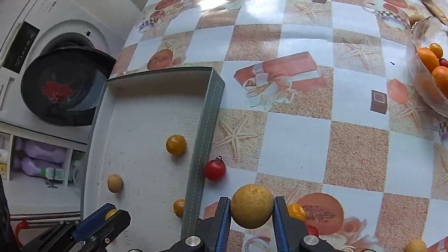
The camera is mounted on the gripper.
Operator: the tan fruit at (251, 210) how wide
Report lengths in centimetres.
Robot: around 2.4 cm
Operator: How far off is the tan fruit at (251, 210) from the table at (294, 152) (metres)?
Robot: around 0.101 m
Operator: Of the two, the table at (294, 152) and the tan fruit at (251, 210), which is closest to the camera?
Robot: the tan fruit
